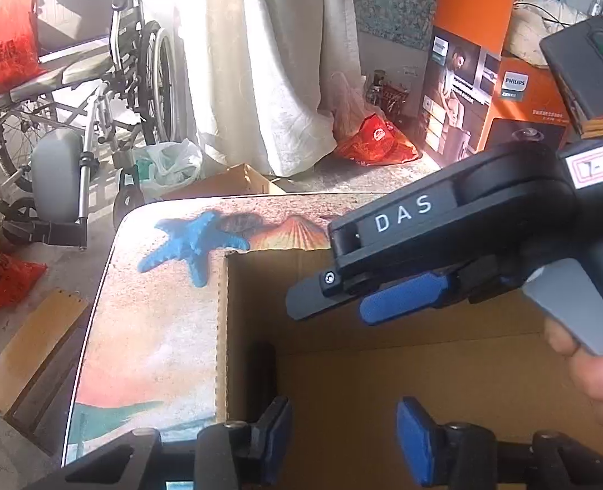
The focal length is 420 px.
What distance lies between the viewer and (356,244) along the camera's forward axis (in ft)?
0.515

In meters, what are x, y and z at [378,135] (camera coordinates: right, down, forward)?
(0.264, -0.392, 1.422)

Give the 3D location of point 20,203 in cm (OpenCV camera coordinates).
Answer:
(-92.8, -17.3, 114.3)

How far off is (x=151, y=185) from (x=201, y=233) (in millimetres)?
852

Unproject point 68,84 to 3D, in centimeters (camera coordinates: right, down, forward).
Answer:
(-64.3, -46.2, 95.5)

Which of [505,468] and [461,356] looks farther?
[461,356]

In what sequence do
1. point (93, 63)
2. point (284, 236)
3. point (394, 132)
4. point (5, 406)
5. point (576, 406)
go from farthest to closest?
point (394, 132) > point (93, 63) > point (5, 406) > point (284, 236) > point (576, 406)

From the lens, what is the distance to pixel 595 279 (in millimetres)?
127

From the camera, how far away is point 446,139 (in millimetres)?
1474

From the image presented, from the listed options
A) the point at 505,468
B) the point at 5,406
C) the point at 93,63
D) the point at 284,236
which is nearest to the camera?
the point at 505,468

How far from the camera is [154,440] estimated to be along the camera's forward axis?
3.45 inches

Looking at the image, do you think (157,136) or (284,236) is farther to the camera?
(157,136)

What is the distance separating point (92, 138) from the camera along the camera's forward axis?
875 mm

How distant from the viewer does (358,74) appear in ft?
4.437

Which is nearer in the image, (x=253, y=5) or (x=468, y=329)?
(x=468, y=329)

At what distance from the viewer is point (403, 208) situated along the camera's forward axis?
0.139 meters

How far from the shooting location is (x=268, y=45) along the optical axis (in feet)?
3.443

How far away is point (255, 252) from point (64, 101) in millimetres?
1414

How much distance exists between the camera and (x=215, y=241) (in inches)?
17.48

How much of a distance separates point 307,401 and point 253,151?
1.134 metres

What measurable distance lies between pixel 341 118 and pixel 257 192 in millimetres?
427

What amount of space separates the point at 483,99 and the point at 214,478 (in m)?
1.393

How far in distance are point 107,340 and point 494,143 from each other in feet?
4.354
